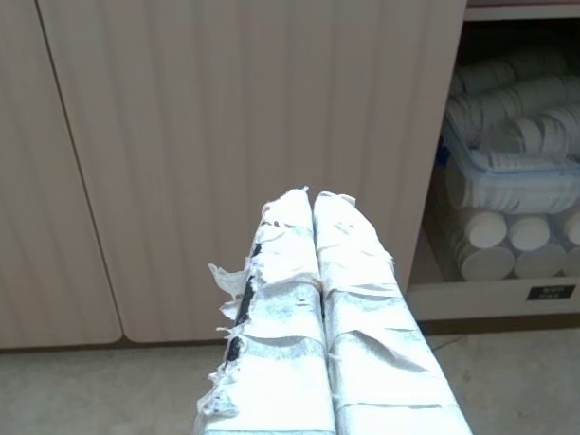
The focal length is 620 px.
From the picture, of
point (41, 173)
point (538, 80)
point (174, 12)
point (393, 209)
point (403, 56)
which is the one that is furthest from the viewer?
point (538, 80)

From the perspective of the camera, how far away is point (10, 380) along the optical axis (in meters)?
0.926

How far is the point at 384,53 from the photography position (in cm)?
65.5

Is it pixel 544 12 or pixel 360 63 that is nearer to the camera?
pixel 360 63

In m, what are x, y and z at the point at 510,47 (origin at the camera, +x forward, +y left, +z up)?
(1.160, -0.396, 0.304)

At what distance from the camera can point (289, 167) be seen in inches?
29.15

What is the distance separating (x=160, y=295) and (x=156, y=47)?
37.0cm

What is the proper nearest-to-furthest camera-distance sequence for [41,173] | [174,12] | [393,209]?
[174,12]
[41,173]
[393,209]

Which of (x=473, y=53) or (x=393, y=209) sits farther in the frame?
(x=473, y=53)

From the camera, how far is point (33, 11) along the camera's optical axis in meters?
0.592

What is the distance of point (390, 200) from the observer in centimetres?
78.7

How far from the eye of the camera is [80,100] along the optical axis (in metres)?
0.658

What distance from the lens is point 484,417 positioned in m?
0.902

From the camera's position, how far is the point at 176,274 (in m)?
0.840

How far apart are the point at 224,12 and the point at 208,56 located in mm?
48

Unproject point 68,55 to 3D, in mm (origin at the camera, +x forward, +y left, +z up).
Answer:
(624, 223, 162)

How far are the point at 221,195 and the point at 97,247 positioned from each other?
183mm

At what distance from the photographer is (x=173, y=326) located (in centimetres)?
91.1

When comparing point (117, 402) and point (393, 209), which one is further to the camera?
point (117, 402)

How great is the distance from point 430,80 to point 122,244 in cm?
42.5

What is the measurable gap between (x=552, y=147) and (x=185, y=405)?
2.163 feet

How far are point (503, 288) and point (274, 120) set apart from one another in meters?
0.477

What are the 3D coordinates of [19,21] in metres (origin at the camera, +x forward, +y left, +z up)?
(0.596, 0.261, 0.188)
